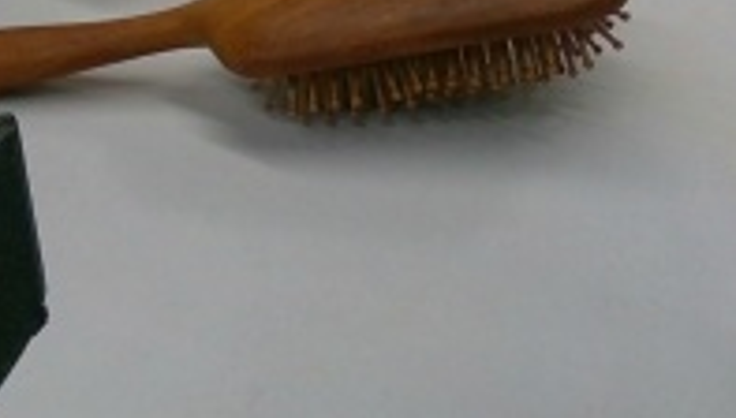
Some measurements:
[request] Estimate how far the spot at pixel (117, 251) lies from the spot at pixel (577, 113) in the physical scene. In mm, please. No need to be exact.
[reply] 147
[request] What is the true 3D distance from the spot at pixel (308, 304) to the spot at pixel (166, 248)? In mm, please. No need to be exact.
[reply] 46
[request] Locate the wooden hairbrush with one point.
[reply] (338, 16)
